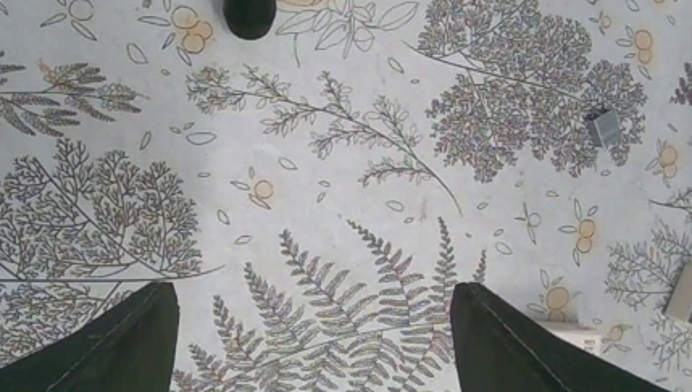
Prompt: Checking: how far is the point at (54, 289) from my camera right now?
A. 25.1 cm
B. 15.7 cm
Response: A

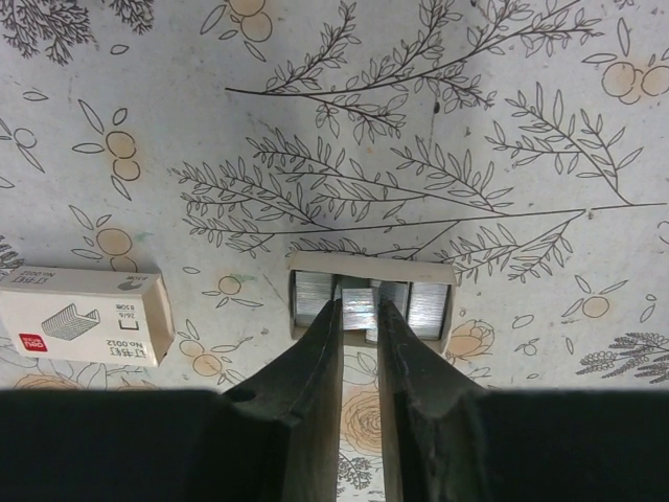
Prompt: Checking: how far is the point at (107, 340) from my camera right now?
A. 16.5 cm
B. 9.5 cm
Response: A

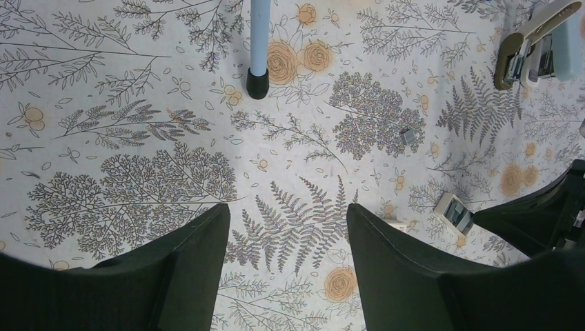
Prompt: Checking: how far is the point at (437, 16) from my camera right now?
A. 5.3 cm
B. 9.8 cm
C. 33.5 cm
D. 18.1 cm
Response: C

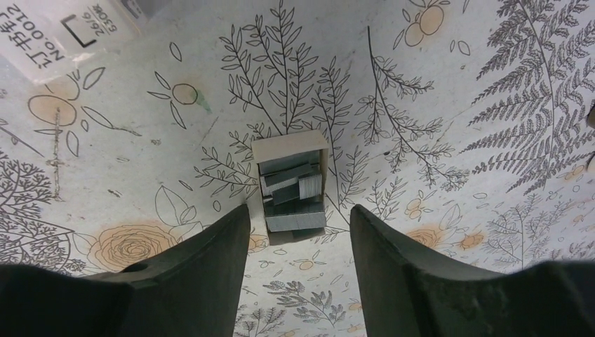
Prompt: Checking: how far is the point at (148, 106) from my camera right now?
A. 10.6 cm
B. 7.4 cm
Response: A

